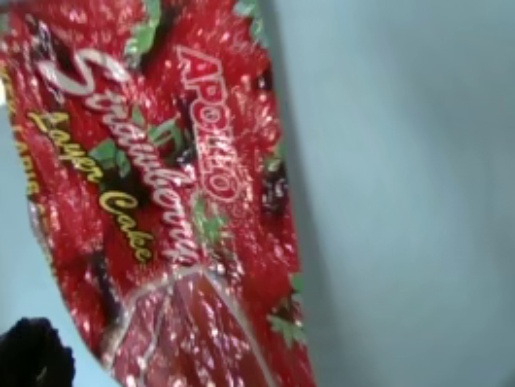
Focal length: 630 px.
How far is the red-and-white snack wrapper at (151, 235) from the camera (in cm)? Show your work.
True size ≈ 5.2 cm
Edge pixels: (46, 257), (292, 208)
Size in pixels = √((292 − 46)² + (257 − 208)²) = 251 px
Depth = focal length × true size / size in pixels = 630 × 5.2 / 251 = 13.1 cm
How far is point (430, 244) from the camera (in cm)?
15.9
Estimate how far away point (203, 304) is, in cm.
13.4
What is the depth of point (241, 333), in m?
0.14
